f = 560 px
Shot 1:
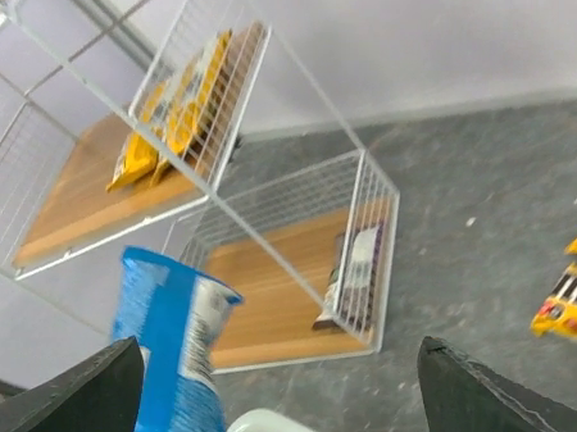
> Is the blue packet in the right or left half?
Left.
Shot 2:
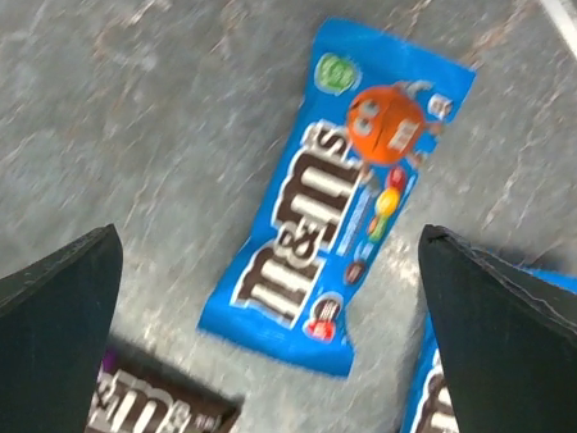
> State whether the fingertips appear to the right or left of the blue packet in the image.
Left.
